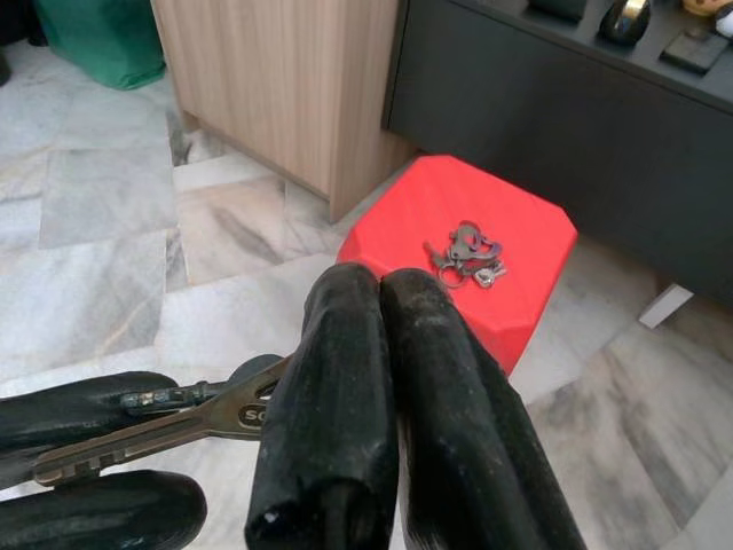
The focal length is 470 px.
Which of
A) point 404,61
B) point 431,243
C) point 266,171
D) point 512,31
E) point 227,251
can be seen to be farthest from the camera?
point 266,171

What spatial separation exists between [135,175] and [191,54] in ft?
1.199

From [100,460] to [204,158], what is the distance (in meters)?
1.343

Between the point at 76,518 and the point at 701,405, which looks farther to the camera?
the point at 701,405

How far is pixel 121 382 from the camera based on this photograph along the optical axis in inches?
4.68

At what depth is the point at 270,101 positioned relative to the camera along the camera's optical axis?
1.076 metres

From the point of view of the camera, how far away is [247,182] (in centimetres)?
128.8

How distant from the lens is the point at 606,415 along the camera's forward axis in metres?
0.978

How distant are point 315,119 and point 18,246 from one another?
0.776 metres

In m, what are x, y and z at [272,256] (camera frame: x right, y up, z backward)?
(-0.232, 0.035, -1.141)

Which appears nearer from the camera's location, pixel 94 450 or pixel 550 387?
pixel 94 450

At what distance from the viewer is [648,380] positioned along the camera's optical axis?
1037mm

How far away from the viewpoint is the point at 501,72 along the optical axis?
34.86 inches

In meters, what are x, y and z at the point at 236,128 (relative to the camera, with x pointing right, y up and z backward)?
(-0.346, 0.380, -1.227)

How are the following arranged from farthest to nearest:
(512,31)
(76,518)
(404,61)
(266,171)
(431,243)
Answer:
1. (266,171)
2. (404,61)
3. (512,31)
4. (431,243)
5. (76,518)

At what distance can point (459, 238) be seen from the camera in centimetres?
62.6

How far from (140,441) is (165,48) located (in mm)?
1362

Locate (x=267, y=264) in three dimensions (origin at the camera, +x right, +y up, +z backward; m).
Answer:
(-0.240, 0.015, -1.125)

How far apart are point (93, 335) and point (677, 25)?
1.325m

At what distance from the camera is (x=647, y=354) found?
1081 mm

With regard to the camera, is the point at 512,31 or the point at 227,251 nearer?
the point at 512,31

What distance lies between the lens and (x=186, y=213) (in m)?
1.200

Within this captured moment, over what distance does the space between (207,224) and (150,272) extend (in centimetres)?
19.1
